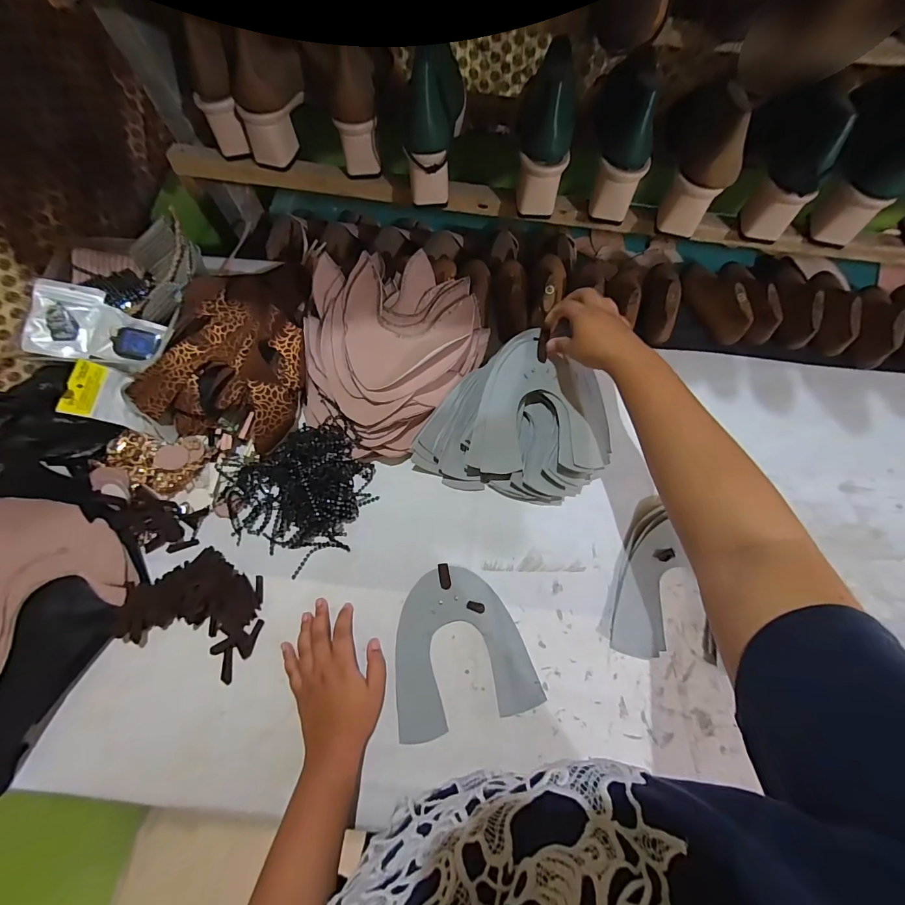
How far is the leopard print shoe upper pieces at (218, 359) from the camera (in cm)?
51.7
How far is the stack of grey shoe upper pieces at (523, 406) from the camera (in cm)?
50.3
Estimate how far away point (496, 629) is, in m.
0.445
